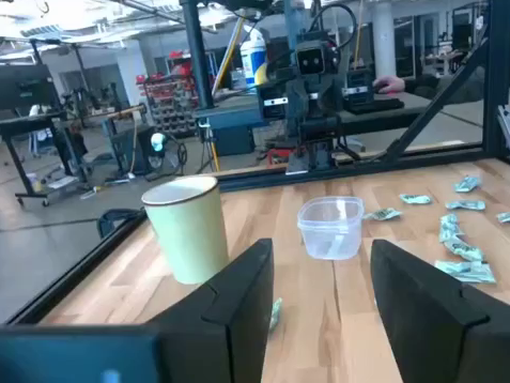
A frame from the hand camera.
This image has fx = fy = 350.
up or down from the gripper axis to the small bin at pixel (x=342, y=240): down
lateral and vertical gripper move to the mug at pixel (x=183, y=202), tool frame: 13 centimetres left, 9 centimetres down
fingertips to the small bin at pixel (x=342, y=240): 32 centimetres
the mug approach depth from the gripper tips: 27 centimetres
